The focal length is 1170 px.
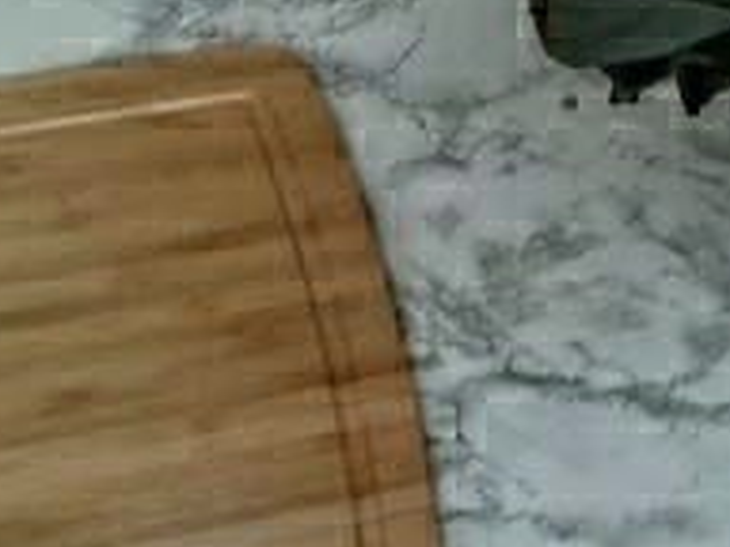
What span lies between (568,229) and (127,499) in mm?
175

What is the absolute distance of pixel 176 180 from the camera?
1.306 ft

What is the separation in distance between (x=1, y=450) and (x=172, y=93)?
130 mm

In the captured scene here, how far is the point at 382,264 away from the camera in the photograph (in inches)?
15.45

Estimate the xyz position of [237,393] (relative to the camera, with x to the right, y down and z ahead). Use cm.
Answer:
(-4.1, 3.8, 37.9)

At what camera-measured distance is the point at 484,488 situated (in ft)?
1.273

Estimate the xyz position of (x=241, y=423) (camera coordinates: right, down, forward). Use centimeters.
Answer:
(-3.9, 4.8, 37.6)

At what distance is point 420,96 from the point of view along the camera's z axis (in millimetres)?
427

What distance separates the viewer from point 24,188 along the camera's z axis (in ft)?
1.303

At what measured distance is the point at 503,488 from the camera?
1.273ft

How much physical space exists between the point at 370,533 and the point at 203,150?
13.9 centimetres

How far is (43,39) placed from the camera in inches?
17.05

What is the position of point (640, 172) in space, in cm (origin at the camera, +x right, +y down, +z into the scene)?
(10.0, -3.7, 42.0)

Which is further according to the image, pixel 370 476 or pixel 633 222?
pixel 633 222

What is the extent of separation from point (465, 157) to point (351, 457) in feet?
0.387

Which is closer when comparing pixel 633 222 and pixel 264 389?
pixel 264 389

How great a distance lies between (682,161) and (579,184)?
0.039m

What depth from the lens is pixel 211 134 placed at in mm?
402

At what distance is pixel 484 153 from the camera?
16.59 inches

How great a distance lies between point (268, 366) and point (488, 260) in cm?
8.7
